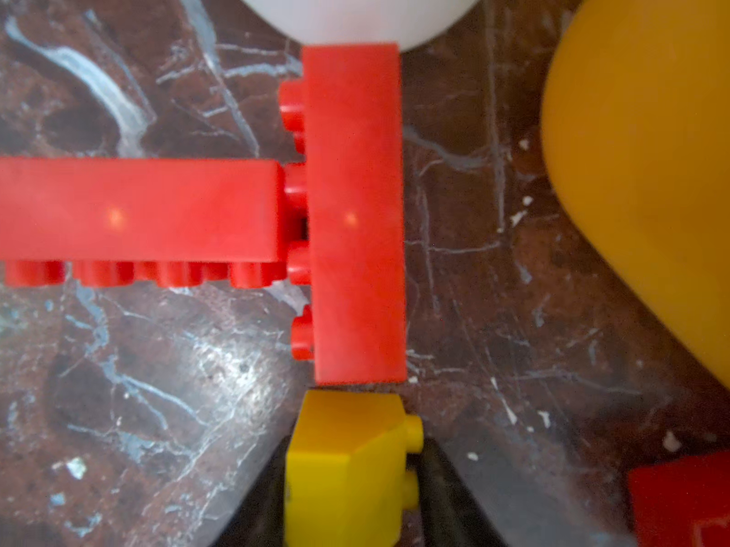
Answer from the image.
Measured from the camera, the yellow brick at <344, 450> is 68 millimeters away.
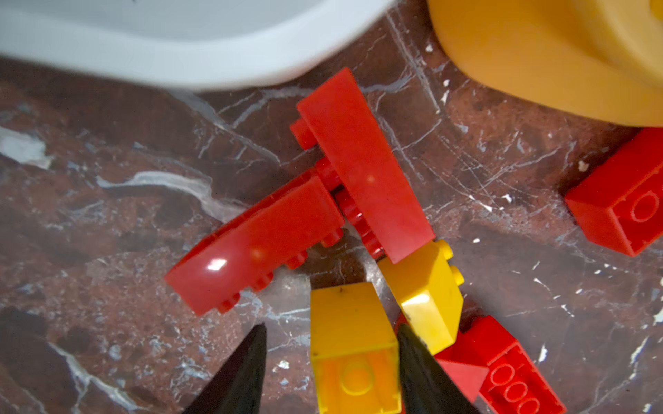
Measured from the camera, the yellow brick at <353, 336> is 89 millimeters away.
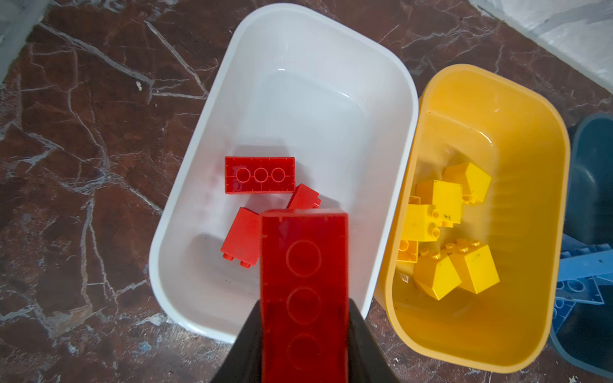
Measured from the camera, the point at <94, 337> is 189 millimeters away.
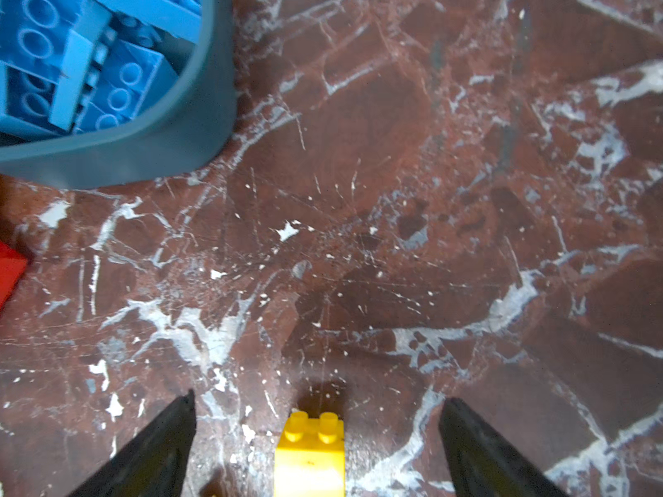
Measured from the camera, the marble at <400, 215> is 171 millimeters away.
